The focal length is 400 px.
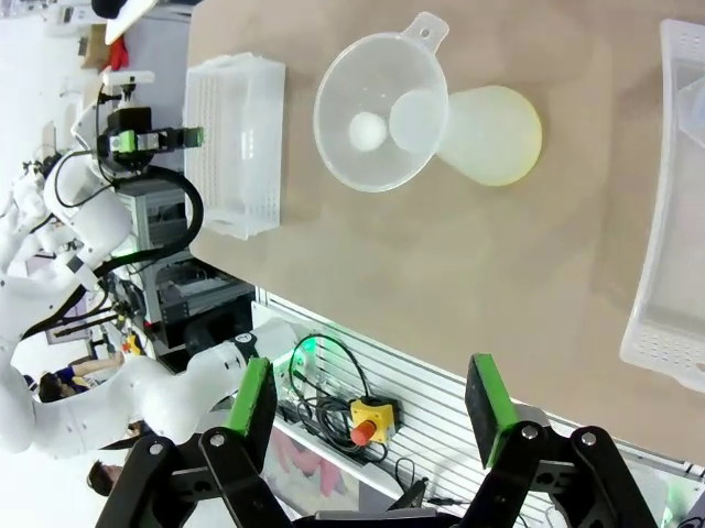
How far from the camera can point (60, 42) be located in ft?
9.171

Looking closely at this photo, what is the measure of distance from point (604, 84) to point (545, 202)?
0.454 ft

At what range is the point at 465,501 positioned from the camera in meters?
0.693

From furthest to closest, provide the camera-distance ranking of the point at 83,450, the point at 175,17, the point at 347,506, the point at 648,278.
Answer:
the point at 175,17
the point at 347,506
the point at 83,450
the point at 648,278

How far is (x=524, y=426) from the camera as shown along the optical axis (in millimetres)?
105

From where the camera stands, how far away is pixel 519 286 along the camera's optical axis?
41.3 centimetres

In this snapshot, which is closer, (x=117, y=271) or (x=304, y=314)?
(x=304, y=314)

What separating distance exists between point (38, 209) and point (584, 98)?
1.902 meters

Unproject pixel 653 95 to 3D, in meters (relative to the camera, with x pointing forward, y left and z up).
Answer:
(0.271, -0.279, 0.164)

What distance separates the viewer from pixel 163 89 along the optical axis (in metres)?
2.646

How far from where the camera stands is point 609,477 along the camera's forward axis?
7.9cm

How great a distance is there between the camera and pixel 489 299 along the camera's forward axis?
1.446 feet

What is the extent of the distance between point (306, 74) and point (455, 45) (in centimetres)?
24.1

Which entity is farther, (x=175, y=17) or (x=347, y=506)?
(x=175, y=17)

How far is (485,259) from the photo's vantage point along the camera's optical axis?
43.4cm

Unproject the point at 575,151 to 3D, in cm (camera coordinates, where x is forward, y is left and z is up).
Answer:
(34.0, -21.7, 11.7)

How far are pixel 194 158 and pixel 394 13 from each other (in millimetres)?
455

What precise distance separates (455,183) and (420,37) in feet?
0.810

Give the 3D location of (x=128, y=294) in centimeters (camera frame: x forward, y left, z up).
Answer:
(178.1, 112.8, -11.9)

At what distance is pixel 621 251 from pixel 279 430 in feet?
2.978

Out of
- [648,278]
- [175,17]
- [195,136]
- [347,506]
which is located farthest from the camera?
[175,17]

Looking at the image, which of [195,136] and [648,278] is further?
[195,136]

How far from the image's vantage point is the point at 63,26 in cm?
272.2
